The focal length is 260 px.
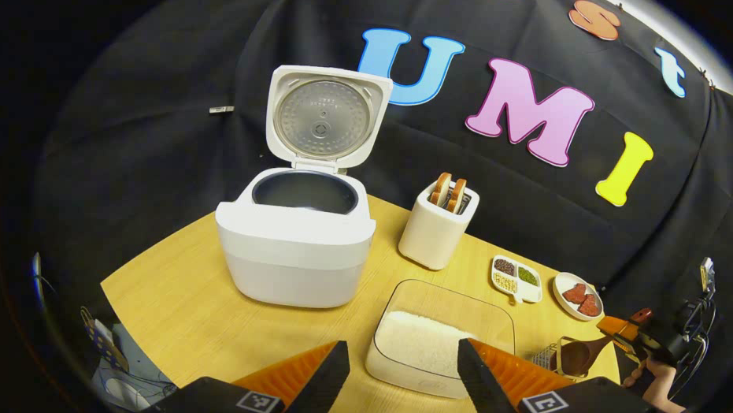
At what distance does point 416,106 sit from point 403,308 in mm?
651

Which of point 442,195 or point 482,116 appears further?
point 482,116

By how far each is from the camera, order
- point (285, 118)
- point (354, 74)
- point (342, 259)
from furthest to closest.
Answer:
point (285, 118) → point (354, 74) → point (342, 259)

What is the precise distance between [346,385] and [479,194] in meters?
0.717

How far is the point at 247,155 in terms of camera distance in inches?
38.02

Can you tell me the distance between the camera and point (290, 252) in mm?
307

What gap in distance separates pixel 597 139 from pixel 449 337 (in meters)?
0.799

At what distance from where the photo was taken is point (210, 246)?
1.621 ft

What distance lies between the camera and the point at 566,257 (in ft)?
2.332

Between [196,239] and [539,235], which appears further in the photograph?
[539,235]

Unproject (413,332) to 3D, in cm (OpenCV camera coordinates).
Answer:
(7.6, 24.4, 37.7)

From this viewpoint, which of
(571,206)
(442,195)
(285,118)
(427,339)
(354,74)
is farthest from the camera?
(571,206)

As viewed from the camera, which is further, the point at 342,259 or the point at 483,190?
the point at 483,190

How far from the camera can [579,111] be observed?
0.513m

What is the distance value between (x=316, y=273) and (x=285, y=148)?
13.30 inches

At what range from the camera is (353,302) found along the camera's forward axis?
446 mm

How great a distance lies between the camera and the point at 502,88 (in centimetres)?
59.7

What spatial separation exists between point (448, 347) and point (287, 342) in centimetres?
27.2

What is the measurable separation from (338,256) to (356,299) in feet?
0.613

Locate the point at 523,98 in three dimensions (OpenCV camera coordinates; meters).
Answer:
(0.447, -0.387, 0.583)

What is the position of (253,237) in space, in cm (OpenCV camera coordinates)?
(-14.4, 4.1, 29.4)

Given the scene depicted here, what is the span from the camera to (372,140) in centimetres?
52.9

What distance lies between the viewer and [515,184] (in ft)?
2.302
